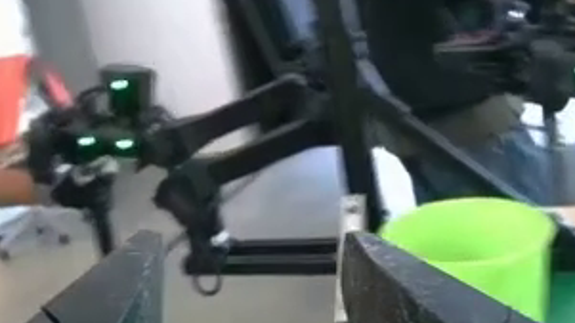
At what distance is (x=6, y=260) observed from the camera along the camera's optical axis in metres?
3.716

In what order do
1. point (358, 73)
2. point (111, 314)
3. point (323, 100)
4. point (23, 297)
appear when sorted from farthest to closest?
point (23, 297), point (323, 100), point (358, 73), point (111, 314)

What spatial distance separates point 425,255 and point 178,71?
4.563m

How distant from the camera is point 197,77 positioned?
16.461ft

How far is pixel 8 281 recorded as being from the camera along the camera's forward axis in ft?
11.027

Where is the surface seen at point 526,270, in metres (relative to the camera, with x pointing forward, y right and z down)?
(0.531, 0.192, 0.088)

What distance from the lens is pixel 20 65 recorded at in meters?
4.112

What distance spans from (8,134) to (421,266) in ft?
13.854

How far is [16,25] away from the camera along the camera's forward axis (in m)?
4.468

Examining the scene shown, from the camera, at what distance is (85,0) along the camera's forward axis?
496.6 centimetres

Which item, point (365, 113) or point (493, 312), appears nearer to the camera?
point (493, 312)

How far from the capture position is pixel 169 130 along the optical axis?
0.862m

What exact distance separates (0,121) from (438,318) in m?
4.271

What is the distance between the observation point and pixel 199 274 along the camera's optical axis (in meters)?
0.881

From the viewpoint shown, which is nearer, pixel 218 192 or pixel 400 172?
pixel 400 172

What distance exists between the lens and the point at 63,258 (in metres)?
3.558

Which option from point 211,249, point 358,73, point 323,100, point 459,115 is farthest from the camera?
point 459,115

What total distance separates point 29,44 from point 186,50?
48.11 inches

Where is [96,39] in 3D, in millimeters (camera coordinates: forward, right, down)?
(5021, -1593, -1019)

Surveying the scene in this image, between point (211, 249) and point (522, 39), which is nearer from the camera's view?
point (522, 39)

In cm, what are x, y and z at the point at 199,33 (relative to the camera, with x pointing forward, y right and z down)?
(492.9, -71.2, -102.4)

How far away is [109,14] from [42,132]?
4420 mm

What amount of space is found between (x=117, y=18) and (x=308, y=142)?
4500 millimetres
